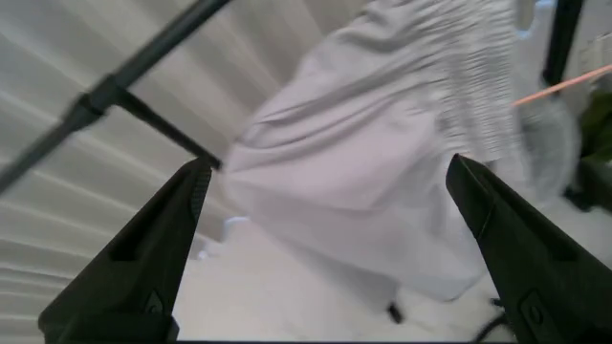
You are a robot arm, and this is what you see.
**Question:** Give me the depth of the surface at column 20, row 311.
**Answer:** About 4.7 ft.

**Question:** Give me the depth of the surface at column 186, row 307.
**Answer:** About 5.2 ft.

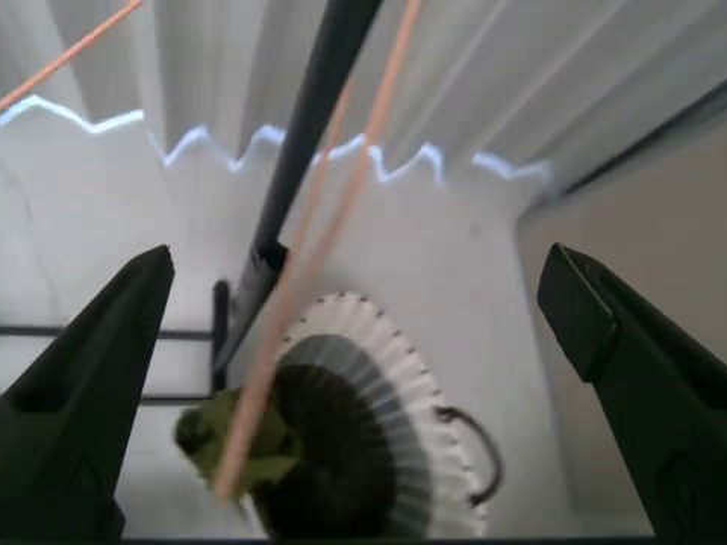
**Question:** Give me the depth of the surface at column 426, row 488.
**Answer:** About 2.8 ft.

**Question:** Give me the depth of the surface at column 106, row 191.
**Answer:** About 3.6 ft.

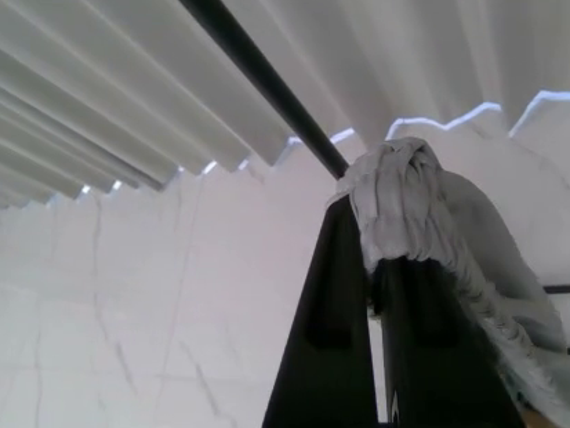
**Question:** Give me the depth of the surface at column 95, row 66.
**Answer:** About 4.2 ft.

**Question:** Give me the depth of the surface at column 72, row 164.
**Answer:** About 6.1 ft.

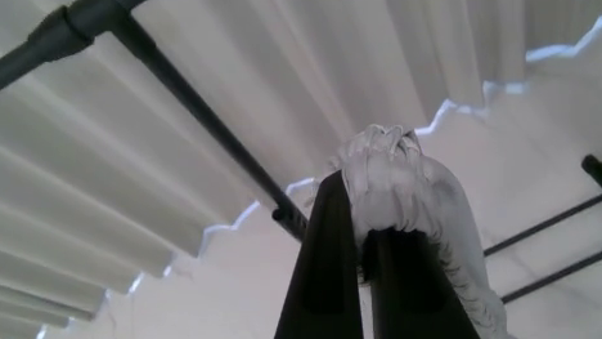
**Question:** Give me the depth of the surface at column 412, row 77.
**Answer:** About 4.3 ft.

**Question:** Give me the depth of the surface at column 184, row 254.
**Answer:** About 5.5 ft.

